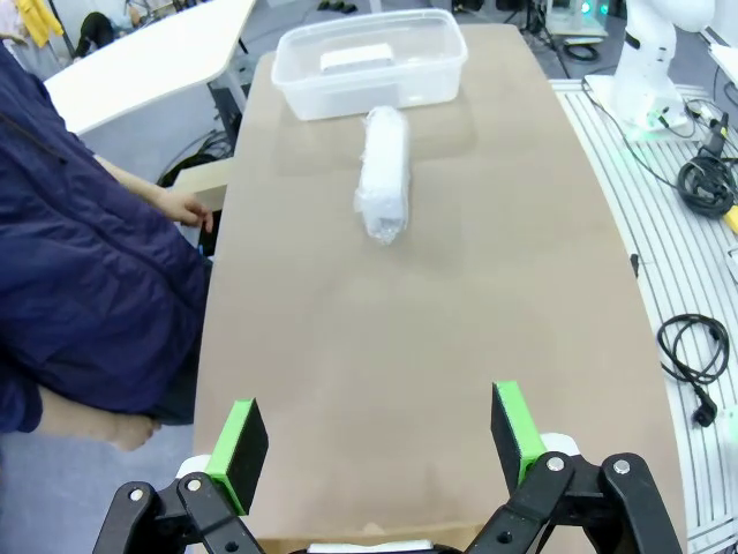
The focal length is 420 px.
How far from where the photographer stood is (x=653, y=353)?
0.444 metres

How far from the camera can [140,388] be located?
0.623 metres

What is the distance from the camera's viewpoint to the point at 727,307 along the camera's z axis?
1.887ft

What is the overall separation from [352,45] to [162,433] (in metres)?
1.491

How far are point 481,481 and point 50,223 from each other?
616mm

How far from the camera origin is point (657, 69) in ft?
2.125

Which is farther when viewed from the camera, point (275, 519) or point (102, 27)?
point (102, 27)

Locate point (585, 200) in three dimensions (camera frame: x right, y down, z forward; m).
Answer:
(0.314, -0.123, 0.561)

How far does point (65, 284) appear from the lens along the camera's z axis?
45.3cm

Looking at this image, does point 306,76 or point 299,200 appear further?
point 306,76

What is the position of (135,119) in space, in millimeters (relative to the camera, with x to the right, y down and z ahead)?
(-1619, -1115, 2390)

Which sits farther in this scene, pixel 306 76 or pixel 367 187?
pixel 306 76

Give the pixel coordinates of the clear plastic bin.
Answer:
[346, 99]

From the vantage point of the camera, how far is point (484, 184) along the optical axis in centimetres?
59.6

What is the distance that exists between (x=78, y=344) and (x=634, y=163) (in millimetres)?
1072

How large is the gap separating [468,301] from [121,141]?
268.0 centimetres

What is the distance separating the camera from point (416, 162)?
24.88 inches

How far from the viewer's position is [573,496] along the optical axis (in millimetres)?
83

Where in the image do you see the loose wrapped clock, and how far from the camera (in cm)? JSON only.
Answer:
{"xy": [383, 172], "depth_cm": 52.9}
